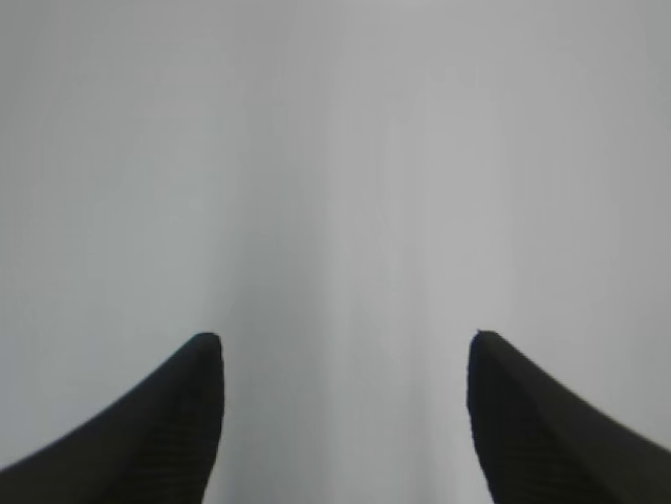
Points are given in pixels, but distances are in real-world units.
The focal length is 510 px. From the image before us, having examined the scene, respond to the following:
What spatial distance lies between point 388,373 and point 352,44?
22.8 cm

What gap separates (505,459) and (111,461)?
0.225 feet

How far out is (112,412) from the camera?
8.6cm

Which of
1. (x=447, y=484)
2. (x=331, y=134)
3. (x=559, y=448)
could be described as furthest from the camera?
(x=331, y=134)

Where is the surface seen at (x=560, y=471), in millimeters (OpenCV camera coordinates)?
(34, 36, 79)

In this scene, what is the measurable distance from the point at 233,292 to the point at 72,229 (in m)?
0.121

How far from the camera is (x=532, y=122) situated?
0.339 m

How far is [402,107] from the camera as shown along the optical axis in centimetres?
35.2

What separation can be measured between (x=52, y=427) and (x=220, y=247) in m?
0.145

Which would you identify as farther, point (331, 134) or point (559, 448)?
point (331, 134)

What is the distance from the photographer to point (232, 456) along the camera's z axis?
0.296m

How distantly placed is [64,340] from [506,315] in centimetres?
27.2

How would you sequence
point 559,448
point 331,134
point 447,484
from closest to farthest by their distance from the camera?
point 559,448 → point 447,484 → point 331,134

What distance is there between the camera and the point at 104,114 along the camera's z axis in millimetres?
374

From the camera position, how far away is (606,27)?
35.3cm

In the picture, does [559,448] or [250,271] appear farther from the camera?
[250,271]

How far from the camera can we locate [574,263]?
0.308 metres

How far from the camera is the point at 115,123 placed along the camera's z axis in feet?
1.216

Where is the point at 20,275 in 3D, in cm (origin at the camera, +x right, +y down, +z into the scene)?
(-20.8, 2.7, 34.4)

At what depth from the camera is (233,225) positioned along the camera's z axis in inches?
13.34

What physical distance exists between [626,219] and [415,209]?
0.410ft

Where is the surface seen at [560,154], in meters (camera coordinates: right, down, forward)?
(0.143, -0.051, 0.330)
